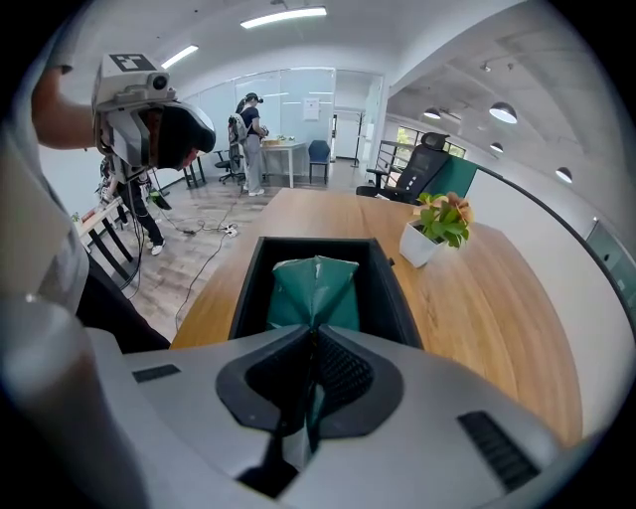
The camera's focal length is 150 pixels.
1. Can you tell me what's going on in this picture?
A gripper reaches toward a green packet in a black container on a wooden desk with a potted plant, while people stand in the bright office around it.
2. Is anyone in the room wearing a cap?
Yes, someone in the background
3. Tell me the distance between the camera and pixel x=372, y=309. Roughly is fine. Write numbers in words.
one hundred thirty-four millimetres
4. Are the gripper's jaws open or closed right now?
Closed, or nearly so
